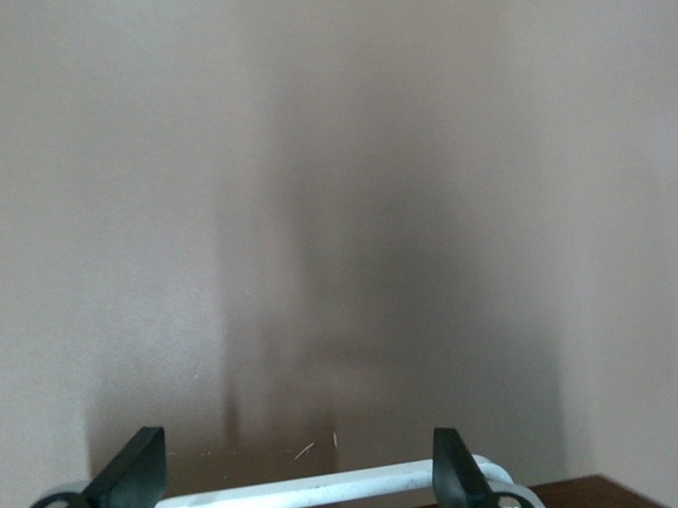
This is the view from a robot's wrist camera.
[request] dist the spot at (666, 135) to the spot at (32, 178)? [mm] Tell me briefly.
[reply] Roughly 516 millimetres.
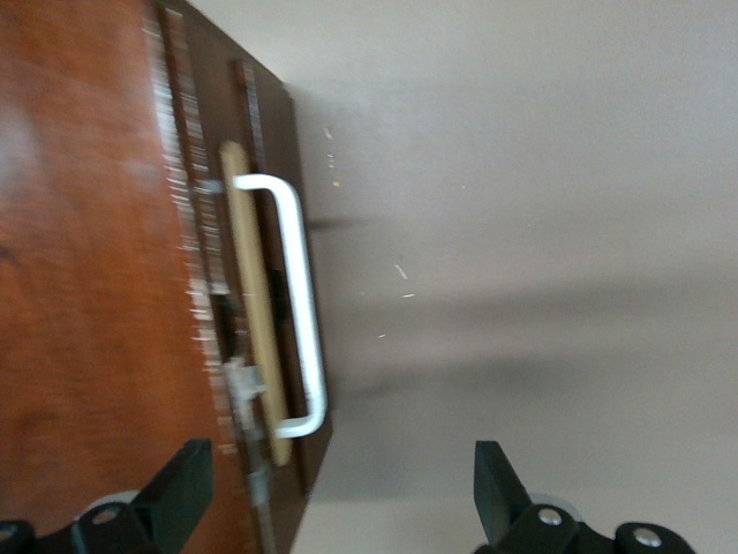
[request] dist the spot at (554, 375) to the spot at (240, 337)? [mm] Tell me briefly.
[reply] Roughly 313 millimetres.
